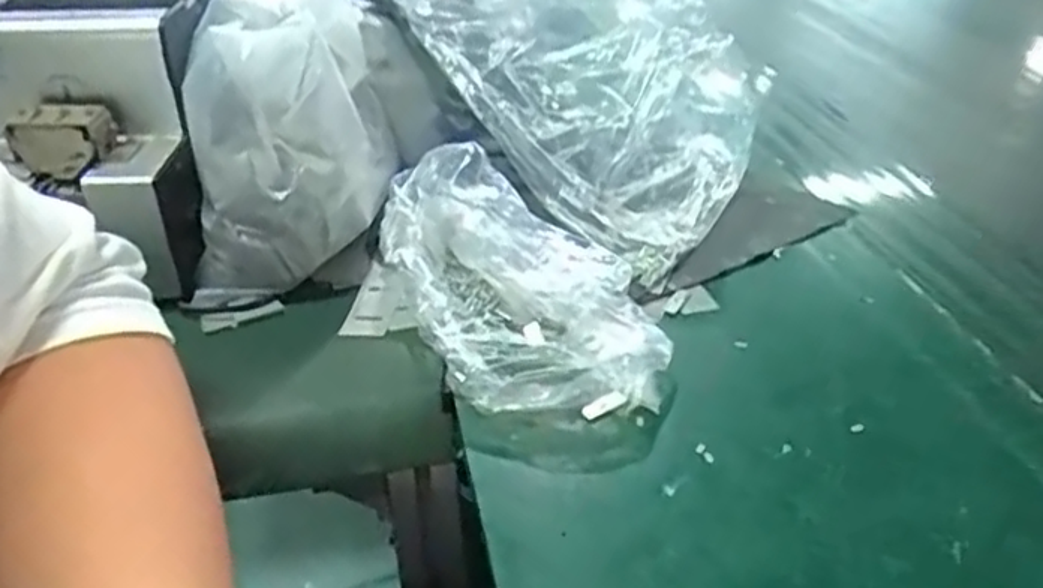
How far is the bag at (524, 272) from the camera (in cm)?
47.4
